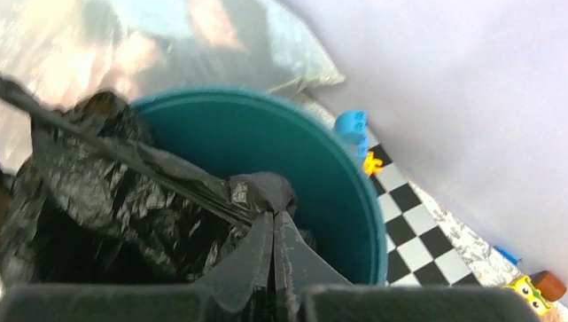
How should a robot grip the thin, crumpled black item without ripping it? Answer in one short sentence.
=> Pinch a gathered fold of it gently and lift slowly so it doesn't snag or tear.
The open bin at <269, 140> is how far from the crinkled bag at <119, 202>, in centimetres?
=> 15.3
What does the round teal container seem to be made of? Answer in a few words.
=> Hard plastic
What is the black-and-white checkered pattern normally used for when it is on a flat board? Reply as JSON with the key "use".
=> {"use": "playing chess or checkers, or calibrating cameras"}
